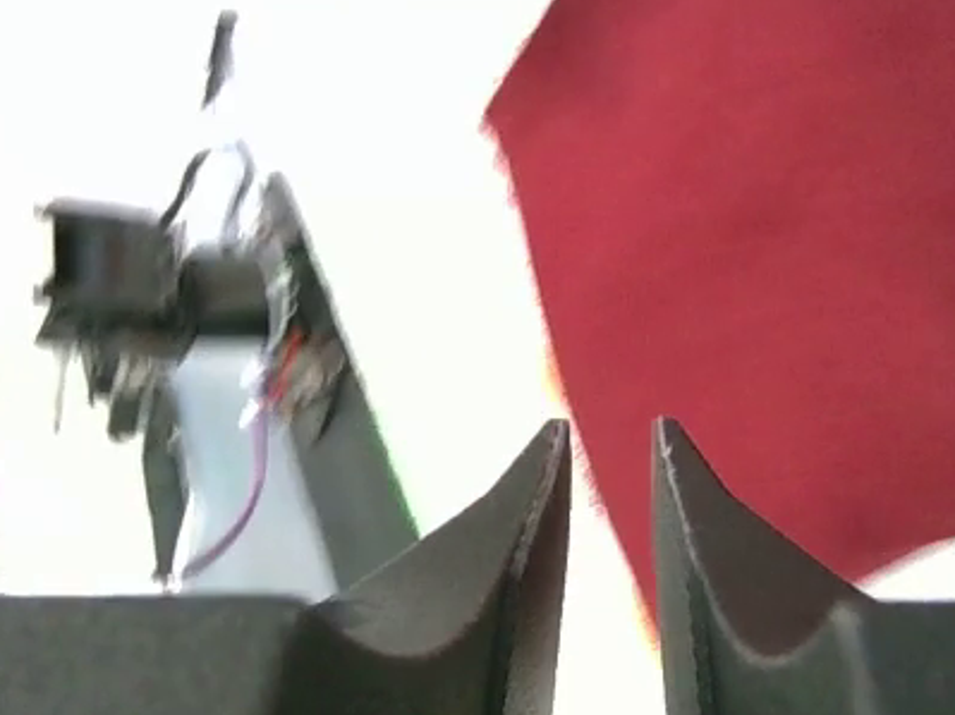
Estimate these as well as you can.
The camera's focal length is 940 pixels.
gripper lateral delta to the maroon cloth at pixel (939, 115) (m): 0.07 to the right
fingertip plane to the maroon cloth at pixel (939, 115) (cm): 8
